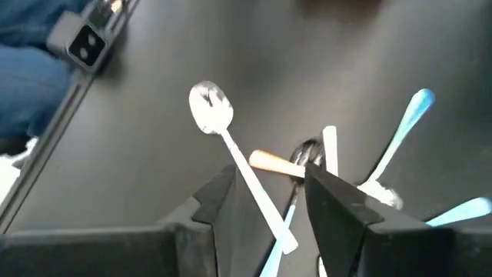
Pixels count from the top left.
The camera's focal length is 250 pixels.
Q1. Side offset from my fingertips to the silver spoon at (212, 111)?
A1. left by 48 millimetres

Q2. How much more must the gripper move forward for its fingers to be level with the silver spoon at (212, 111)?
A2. 177 millimetres

